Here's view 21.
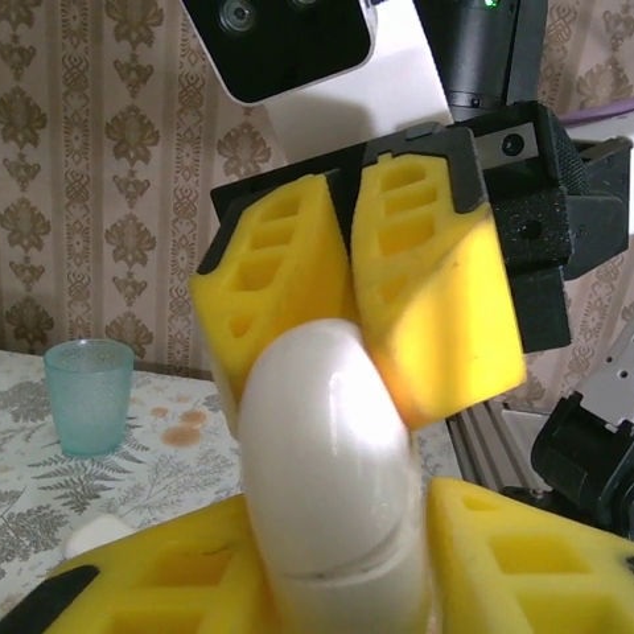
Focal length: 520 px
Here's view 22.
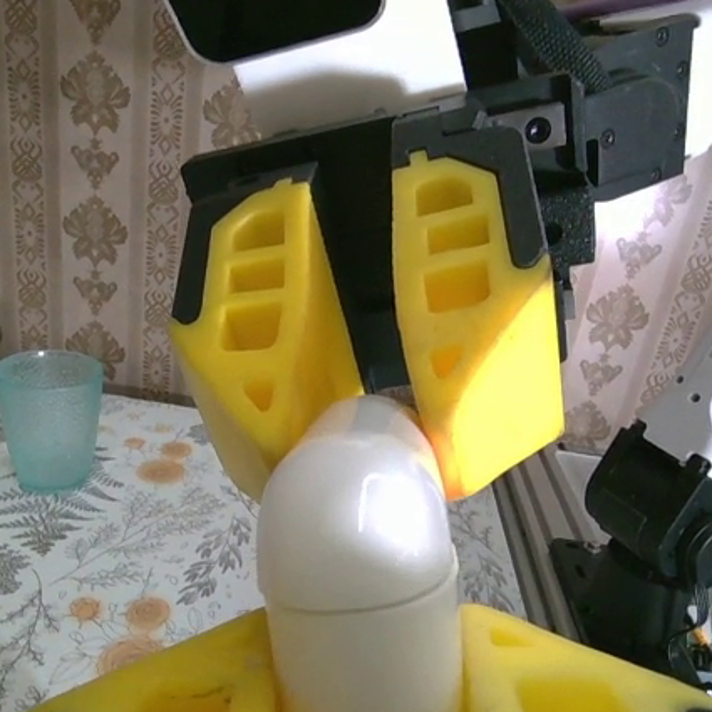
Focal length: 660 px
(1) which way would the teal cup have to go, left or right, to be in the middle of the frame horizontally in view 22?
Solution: right
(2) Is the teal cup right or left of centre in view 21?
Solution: left
